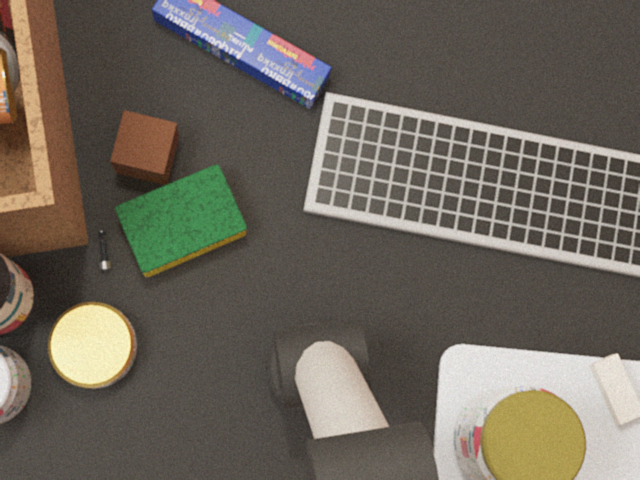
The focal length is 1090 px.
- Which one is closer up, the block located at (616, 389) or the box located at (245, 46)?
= block
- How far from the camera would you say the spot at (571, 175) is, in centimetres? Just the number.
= 117.0
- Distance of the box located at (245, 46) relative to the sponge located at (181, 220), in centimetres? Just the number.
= 19.7
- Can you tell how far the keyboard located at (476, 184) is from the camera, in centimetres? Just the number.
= 115.7
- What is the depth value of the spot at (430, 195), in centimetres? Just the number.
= 115.1
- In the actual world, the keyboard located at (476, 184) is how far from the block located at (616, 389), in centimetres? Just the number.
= 32.1
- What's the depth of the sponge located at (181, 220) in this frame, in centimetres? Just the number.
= 110.5
